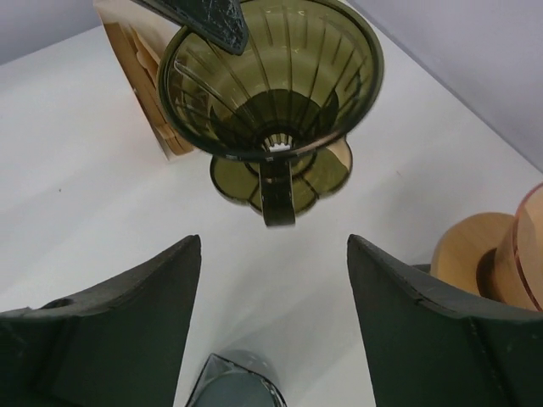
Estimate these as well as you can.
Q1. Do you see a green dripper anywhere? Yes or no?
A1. Yes.

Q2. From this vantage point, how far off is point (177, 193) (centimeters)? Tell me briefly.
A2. It's about 40.0 centimeters away.

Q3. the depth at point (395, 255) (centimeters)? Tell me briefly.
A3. Approximately 39.6 centimeters.

